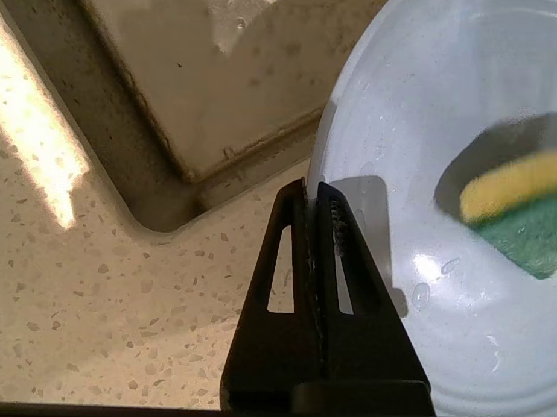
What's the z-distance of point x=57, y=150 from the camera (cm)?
14.4cm
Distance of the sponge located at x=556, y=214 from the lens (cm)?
14.4cm
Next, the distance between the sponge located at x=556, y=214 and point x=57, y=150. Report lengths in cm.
18.5cm
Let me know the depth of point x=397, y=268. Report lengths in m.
0.148m
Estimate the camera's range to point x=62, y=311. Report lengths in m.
0.151m
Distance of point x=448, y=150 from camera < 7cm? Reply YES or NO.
NO
